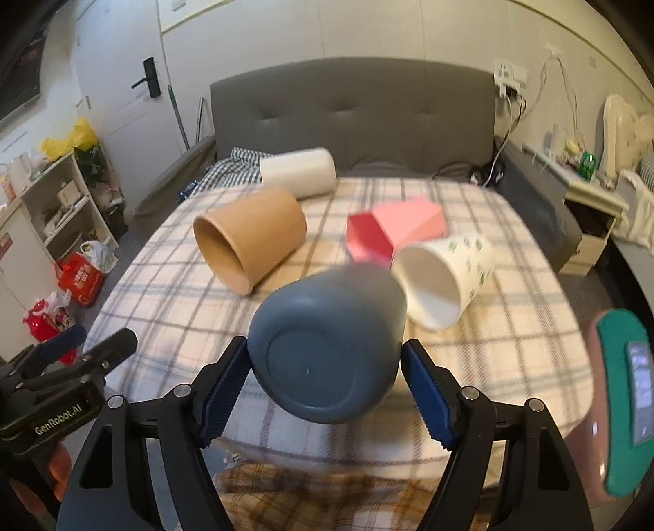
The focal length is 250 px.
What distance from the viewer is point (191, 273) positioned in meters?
0.272

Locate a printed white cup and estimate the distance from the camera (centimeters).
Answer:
[443,278], 16.7 centimeters

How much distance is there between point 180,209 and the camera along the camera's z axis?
398mm

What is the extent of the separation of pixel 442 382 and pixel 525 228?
1.113 feet

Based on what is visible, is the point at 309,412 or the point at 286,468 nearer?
the point at 309,412

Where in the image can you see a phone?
(641,395)

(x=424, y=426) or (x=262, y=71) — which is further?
(x=262, y=71)

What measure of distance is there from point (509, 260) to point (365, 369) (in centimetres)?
25.9

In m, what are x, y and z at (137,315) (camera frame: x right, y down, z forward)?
(-0.222, 0.049, 0.232)

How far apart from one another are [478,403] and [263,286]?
0.219 meters

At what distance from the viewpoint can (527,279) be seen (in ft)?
0.718

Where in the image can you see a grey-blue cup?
[327,347]

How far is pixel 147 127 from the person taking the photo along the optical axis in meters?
1.003

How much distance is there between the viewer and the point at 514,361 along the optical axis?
0.161 metres

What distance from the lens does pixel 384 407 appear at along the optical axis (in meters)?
0.156

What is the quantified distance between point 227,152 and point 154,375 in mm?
1036

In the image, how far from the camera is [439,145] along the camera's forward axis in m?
0.775

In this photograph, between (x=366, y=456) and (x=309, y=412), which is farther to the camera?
(x=366, y=456)

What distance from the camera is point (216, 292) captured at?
9.78 inches

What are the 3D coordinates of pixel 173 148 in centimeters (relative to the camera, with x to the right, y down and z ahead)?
(-87.6, -71.7, 110.5)

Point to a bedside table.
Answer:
[592, 213]
